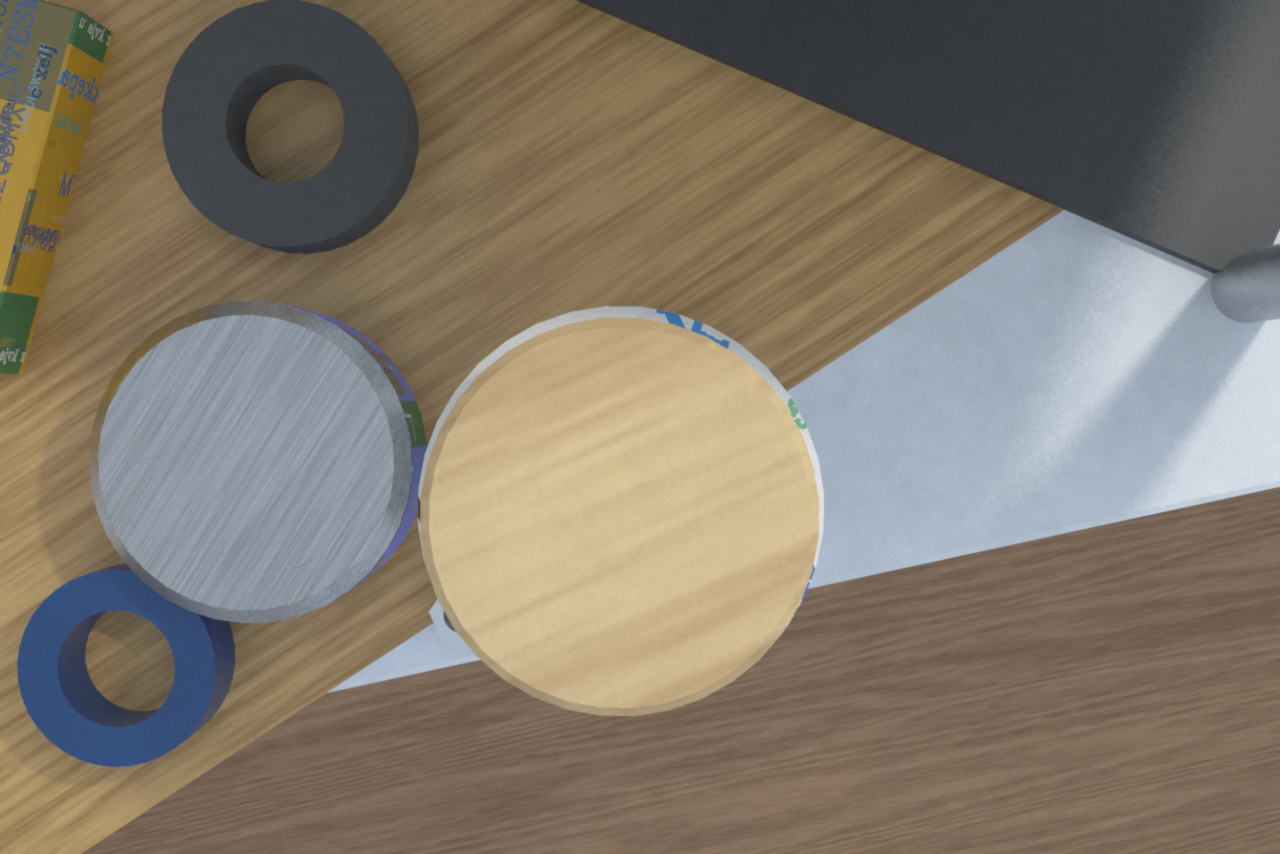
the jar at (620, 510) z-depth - 262mm
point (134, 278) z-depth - 393mm
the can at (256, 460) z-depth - 359mm
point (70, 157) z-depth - 385mm
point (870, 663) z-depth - 1037mm
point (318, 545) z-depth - 359mm
